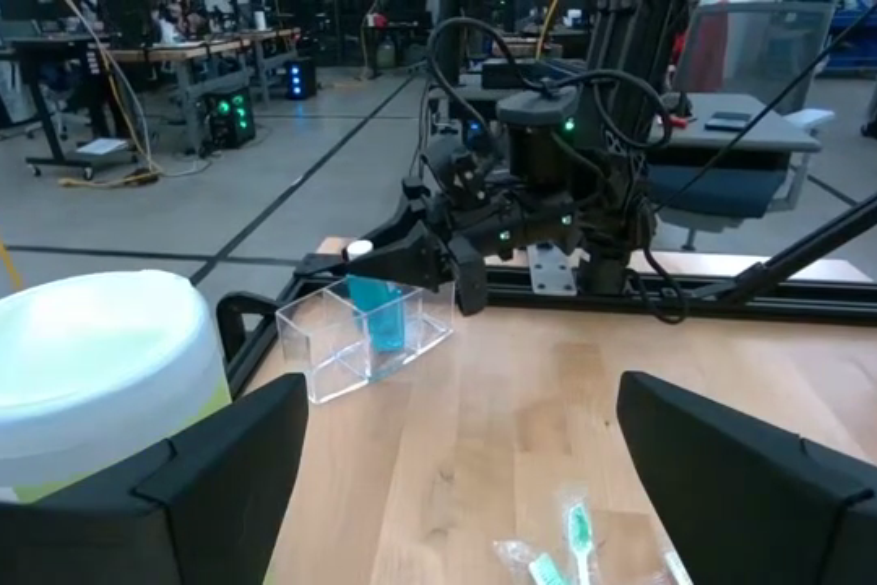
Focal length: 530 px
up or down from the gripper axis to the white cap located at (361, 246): down
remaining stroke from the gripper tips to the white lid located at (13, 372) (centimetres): 6.0
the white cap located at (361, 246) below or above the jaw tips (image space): above
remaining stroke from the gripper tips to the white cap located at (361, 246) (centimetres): 35.6
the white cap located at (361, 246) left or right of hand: left
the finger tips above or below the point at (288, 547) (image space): above
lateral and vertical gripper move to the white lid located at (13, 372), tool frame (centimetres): 14.4 left, 2.9 down
